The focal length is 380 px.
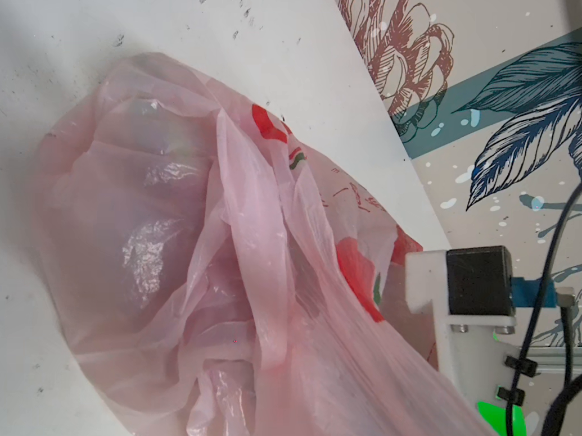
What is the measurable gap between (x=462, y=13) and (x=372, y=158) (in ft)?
0.681

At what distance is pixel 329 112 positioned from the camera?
0.480 metres

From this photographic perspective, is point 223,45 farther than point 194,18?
Yes

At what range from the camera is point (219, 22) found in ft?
1.122

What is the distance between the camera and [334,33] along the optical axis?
54.2 cm

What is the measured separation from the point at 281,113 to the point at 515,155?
0.457 m

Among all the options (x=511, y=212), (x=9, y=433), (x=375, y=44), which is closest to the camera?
(x=9, y=433)

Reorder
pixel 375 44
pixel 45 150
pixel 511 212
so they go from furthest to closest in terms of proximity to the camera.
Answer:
pixel 511 212 → pixel 375 44 → pixel 45 150

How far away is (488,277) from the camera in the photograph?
7.71 inches

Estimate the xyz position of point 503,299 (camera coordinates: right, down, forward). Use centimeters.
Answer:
(9.9, 3.7, 19.3)

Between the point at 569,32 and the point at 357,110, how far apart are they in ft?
0.887

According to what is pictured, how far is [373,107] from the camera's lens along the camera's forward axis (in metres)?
0.600

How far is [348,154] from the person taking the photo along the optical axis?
50.1 centimetres

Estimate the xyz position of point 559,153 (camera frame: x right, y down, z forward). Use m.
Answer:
(0.403, -0.089, 0.654)

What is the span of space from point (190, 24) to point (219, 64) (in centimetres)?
3.6

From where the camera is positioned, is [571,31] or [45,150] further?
[571,31]

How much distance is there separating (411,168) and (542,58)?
0.210 m

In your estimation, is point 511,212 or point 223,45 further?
point 511,212

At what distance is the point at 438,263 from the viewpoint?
205 millimetres

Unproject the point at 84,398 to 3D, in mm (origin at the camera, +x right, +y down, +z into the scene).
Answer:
(-109, 88, 180)

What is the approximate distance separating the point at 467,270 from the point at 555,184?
23.42 inches

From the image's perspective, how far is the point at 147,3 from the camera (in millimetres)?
278

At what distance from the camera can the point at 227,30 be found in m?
0.349
